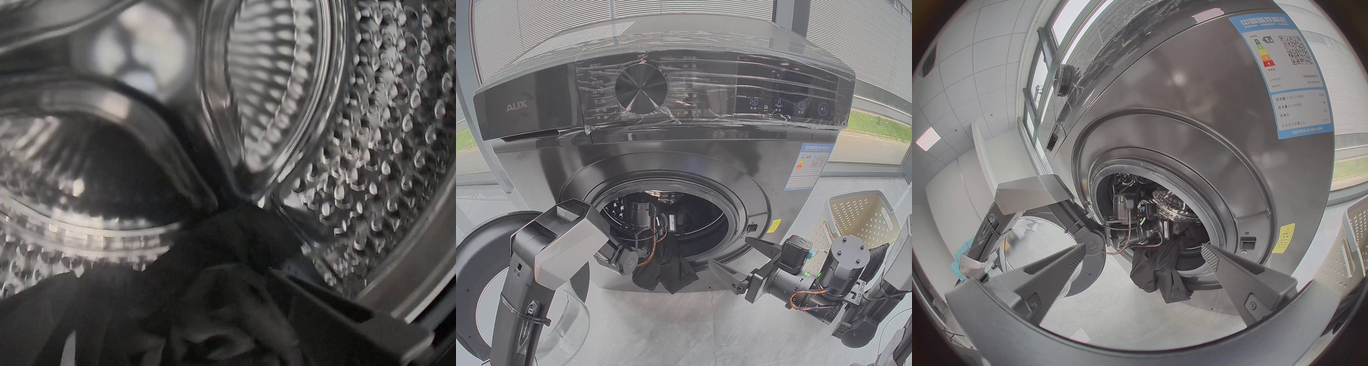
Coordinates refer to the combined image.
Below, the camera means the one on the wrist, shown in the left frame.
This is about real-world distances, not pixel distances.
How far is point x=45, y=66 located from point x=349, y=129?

about 32.9 centimetres

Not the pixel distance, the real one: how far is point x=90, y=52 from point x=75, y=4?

about 3.9 centimetres

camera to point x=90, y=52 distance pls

about 12.2 centimetres

